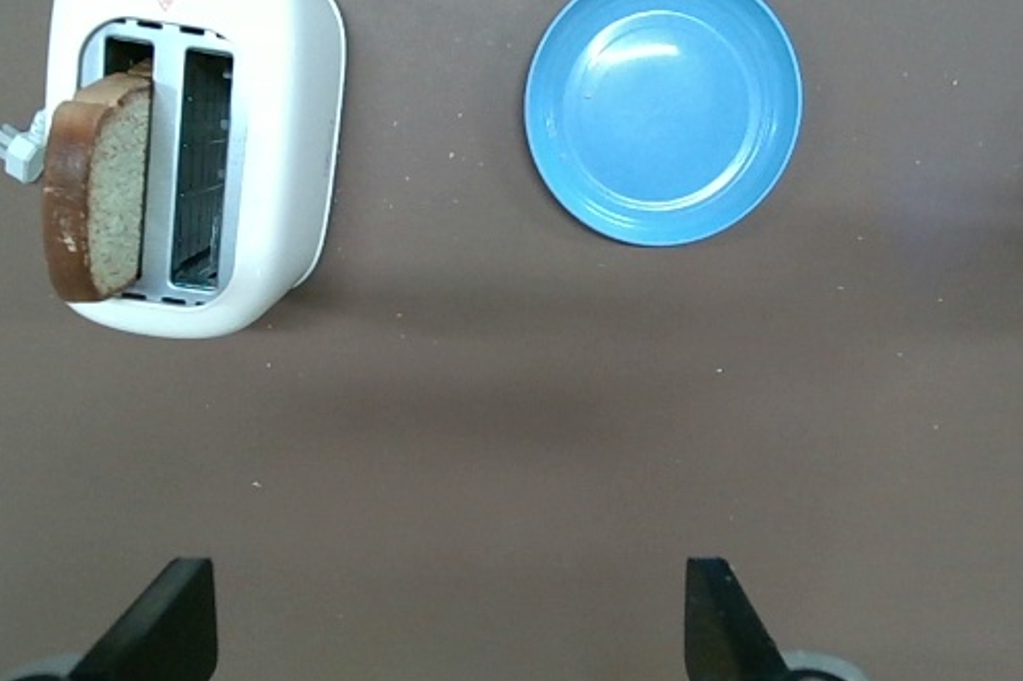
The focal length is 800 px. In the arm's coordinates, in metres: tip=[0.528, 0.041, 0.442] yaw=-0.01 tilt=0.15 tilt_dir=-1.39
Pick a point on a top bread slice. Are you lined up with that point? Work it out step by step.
Top bread slice: at (95, 159)
Going straight down, the gripper lands at: (473, 217)
Gap right in the image: about -0.167 m
Gap up in the image: about 0.068 m
Image right, in the arm's axes = (cos(yaw), sin(yaw)) = (cos(-0.01), sin(-0.01)) = (1.000, -0.010)
Image up, in the arm's axes = (-sin(yaw), cos(yaw)) = (0.010, 1.000)
Move = gap right * image right + gap up * image up = -0.167 * (1.000, -0.010) + 0.068 * (0.010, 1.000) = (-0.166, 0.070) m
New position = tip + move = (0.528, 0.041) + (-0.166, 0.070) = (0.362, 0.111) m
Length of the move = sqrt((-0.166)^2 + 0.070^2) = 0.180 m
Lined up (within 0.02 m)? 0.180 >= 0.02, so no
